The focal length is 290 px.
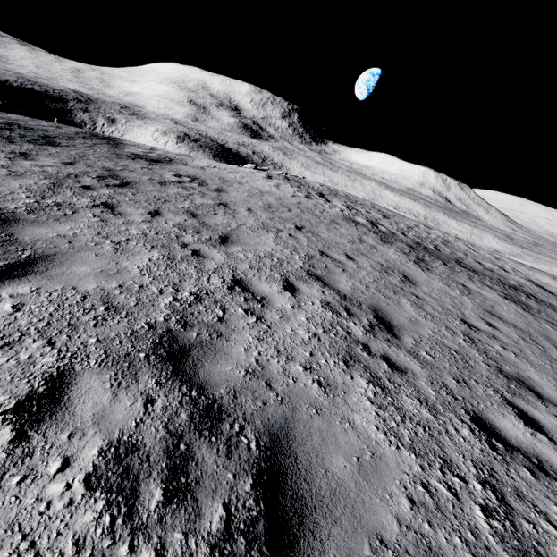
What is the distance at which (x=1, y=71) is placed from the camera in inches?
3011

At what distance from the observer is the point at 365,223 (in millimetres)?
16309

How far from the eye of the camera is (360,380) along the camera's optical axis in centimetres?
373

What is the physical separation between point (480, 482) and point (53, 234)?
6.71m

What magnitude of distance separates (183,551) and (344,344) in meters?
3.21

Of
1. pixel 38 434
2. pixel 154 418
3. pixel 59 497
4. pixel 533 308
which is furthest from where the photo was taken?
pixel 533 308

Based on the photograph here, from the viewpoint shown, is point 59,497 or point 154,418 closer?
point 59,497

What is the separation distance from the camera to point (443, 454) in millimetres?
3025

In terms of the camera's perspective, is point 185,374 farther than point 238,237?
No

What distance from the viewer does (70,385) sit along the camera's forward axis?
237 centimetres

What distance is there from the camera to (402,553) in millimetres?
2030

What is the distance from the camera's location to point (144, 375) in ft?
8.93

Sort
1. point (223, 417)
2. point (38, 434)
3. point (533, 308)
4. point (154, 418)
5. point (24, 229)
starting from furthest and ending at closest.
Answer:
point (533, 308)
point (24, 229)
point (223, 417)
point (154, 418)
point (38, 434)

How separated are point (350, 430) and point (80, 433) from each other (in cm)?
240

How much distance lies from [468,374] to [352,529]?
380 cm

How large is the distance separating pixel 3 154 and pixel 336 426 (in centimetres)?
1051

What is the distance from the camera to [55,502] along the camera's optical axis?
65.4 inches

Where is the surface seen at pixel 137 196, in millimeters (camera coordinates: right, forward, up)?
(-3974, 8029, 2314)

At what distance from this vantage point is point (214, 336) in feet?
12.0

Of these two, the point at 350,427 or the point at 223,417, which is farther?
the point at 350,427

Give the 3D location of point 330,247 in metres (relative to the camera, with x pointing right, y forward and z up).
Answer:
(1.73, 9.59, 1.05)

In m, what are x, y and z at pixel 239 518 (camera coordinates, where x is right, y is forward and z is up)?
(-0.26, 1.89, -1.60)

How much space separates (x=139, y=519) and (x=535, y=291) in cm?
1791
